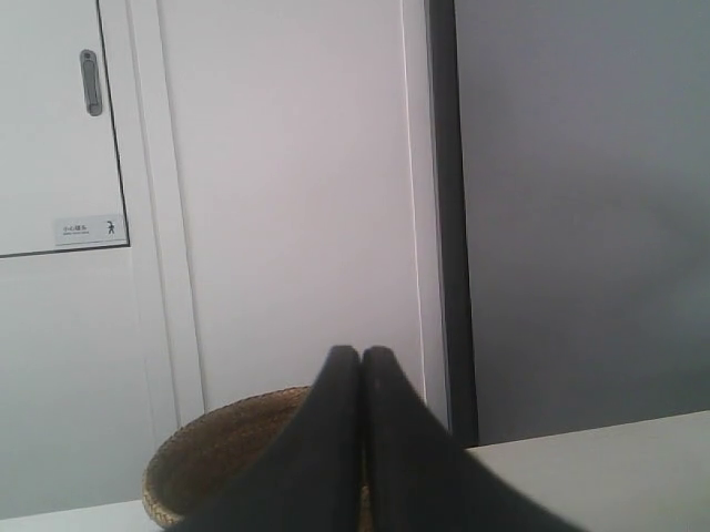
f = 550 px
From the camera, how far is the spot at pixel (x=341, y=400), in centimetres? 9.1
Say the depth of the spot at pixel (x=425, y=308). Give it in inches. 55.5
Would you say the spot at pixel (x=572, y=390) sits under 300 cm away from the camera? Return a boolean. True
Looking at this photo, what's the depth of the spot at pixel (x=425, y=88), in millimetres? 1349
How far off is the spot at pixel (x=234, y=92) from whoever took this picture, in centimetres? 126.1
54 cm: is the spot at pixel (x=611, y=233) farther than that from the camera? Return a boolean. True
